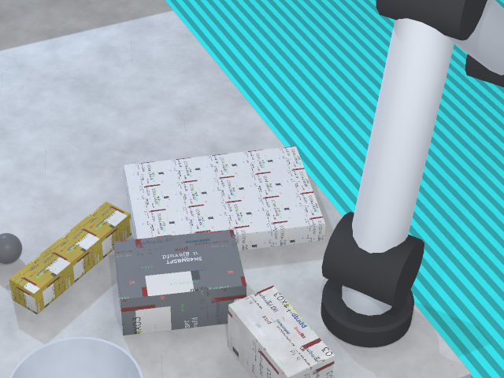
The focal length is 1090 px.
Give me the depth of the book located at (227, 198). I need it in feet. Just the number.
4.8
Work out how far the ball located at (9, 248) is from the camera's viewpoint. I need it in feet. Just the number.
4.5
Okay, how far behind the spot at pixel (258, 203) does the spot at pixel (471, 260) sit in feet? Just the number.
2.9
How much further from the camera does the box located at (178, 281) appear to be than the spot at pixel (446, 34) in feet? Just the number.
0.6
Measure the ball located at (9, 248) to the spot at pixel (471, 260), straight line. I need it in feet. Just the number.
4.1
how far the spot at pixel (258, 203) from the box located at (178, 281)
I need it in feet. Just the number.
0.7
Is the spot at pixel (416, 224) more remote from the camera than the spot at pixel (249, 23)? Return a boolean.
false
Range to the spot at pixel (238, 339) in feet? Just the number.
4.2
